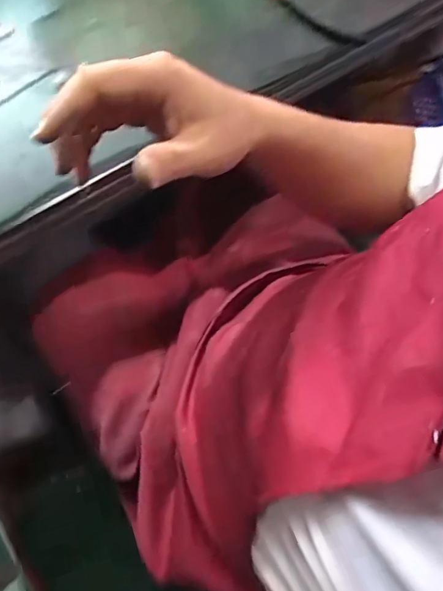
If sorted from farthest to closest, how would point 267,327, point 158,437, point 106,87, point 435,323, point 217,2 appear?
point 217,2 > point 158,437 > point 267,327 > point 106,87 > point 435,323

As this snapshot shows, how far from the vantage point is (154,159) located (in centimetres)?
27.0

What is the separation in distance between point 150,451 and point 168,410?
0.156ft

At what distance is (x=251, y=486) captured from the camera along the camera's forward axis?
32.1 centimetres

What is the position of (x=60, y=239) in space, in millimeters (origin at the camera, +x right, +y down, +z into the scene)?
(-174, -59, 490)

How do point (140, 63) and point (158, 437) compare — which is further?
point (158, 437)

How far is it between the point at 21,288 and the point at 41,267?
34 millimetres

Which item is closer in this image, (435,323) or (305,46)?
(435,323)

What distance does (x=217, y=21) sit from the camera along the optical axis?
21.04 inches

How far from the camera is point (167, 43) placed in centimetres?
52.4

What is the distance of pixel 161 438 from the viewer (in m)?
0.487

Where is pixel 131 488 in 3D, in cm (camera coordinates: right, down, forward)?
(-10.2, 21.6, 50.8)

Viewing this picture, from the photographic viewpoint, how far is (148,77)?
286 millimetres

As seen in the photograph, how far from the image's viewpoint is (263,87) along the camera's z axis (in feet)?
1.687

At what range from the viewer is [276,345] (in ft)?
1.221

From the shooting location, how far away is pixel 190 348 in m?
0.512

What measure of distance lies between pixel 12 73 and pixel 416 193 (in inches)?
16.23

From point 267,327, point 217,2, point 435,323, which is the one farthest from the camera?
point 217,2

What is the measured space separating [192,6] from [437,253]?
42.5 centimetres

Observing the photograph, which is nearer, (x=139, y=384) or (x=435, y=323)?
(x=435, y=323)

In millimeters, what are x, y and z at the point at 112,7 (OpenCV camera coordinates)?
(-122, -317, 519)

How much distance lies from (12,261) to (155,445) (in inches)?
9.62

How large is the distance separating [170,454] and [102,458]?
92 mm
